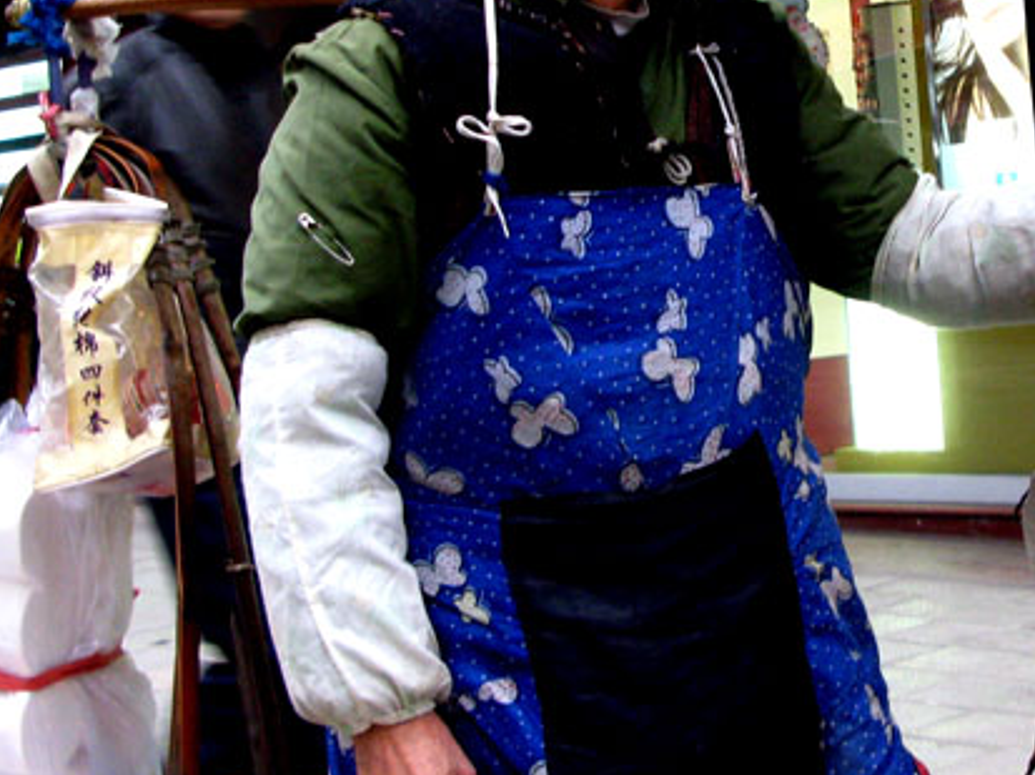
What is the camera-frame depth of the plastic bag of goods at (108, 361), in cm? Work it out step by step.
Edge pixels: (112, 189), (117, 488)
Physical span parallel to the image plane ≈ 37.2 cm
Span in the image = sqrt((117 - 112)^2 + (488 - 189)^2) = 299 px
Focal length ≈ 1930 px
Distance from the camera = focal length * physical span / span in the image = 1930 * 37.2 / 299 = 240.1 cm
